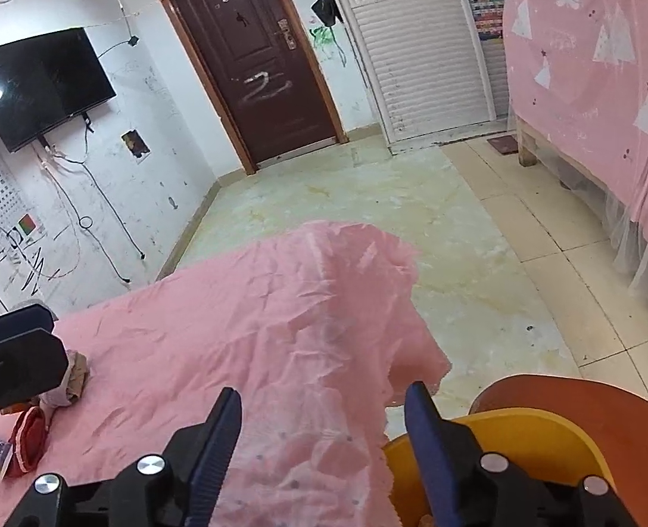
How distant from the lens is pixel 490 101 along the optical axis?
2.10m

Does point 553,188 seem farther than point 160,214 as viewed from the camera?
No

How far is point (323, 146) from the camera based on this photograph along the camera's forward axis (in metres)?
2.98

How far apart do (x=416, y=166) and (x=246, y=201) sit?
1226mm

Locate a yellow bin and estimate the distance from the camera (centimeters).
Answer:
[545, 452], 23.5 centimeters

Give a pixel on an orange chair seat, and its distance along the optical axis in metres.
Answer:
[616,410], 0.371 metres

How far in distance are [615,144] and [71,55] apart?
2548 mm

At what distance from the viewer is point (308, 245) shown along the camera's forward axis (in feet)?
1.02

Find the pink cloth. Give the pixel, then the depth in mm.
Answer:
[259, 326], 244 mm

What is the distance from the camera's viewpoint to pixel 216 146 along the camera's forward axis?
9.676 feet

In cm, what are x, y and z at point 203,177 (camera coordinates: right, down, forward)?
(-100.0, -73.7, 289.2)

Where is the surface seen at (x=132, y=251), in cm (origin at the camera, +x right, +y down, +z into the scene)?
(-105.0, -8.6, 181.7)

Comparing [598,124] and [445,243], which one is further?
[445,243]

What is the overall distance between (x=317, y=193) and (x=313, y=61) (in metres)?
1.15

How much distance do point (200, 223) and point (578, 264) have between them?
7.936 ft

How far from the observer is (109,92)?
1752mm

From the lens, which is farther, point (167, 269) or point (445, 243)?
point (167, 269)

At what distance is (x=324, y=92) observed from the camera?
2666 millimetres

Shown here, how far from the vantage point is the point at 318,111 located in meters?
2.81

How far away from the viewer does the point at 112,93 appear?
5.818 feet
